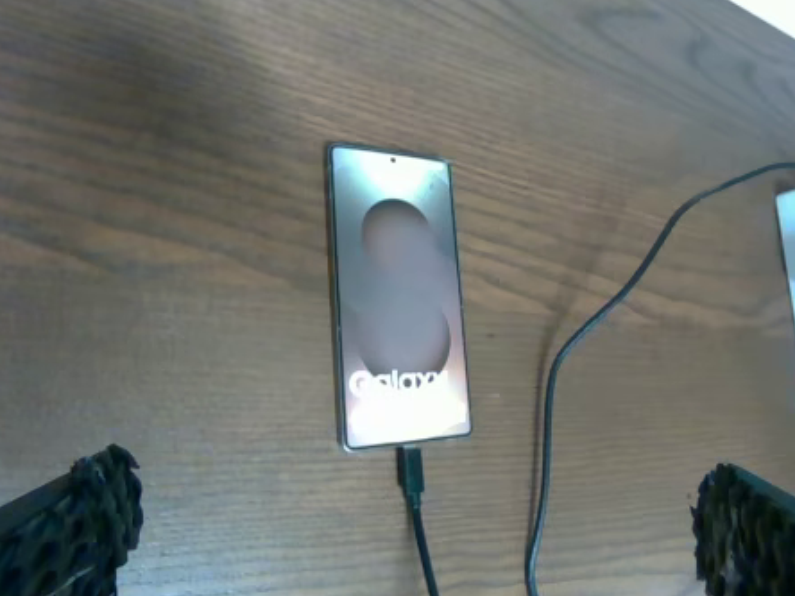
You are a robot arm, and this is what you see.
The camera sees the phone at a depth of 12.8in.
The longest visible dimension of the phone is 6.4in.
